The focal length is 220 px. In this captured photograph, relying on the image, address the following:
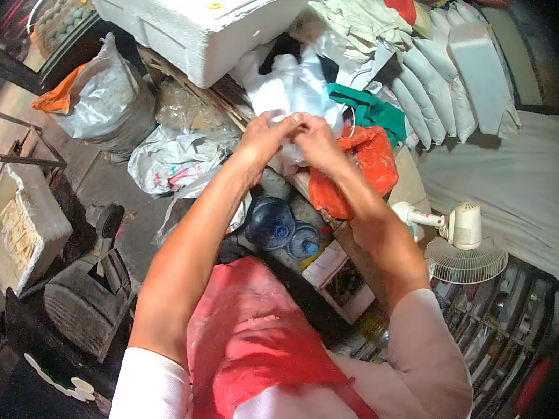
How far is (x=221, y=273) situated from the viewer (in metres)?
0.742

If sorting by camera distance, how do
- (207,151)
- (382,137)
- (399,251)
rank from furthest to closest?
1. (207,151)
2. (382,137)
3. (399,251)

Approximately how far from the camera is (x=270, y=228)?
0.915m

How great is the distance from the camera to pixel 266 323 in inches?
15.20

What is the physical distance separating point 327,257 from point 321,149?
0.715 meters

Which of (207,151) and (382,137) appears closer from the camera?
(382,137)

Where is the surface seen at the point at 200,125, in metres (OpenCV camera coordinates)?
(-0.357, -0.392, 0.892)

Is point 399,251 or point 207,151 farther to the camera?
point 207,151

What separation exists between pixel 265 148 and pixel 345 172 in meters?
0.136

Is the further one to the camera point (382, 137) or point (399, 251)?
point (382, 137)

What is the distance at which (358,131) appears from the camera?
533mm

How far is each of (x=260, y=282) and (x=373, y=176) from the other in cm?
49.6

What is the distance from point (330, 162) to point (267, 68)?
0.873ft

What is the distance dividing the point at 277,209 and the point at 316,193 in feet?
1.102

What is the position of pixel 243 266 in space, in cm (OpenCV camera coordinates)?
(-12.8, 20.6, 75.4)

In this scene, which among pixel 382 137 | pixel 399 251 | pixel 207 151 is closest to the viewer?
pixel 399 251

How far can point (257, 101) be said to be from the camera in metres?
0.415

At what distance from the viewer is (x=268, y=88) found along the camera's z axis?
1.322 ft

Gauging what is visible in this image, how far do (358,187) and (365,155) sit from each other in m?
0.395

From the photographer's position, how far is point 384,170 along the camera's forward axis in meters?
0.613

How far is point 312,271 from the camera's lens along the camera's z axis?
964 millimetres

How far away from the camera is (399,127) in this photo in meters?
0.657

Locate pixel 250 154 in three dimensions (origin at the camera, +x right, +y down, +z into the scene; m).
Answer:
(-0.039, -0.075, 0.285)
